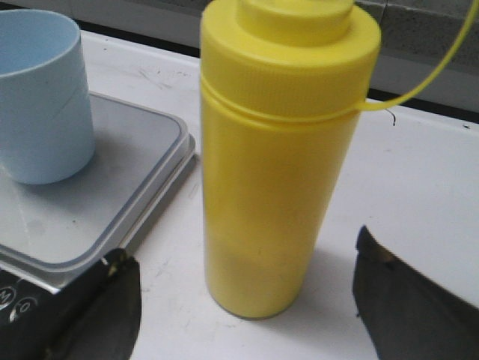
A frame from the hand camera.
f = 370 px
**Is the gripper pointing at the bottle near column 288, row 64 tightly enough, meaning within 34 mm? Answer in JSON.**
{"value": false}

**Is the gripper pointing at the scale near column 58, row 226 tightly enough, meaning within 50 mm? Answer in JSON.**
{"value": false}

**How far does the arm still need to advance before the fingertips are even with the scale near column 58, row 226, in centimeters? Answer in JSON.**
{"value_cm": 9.1}

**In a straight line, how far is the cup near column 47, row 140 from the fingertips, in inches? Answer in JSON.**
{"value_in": 5.8}

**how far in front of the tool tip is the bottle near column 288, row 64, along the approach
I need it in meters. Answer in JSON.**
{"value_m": 0.016}

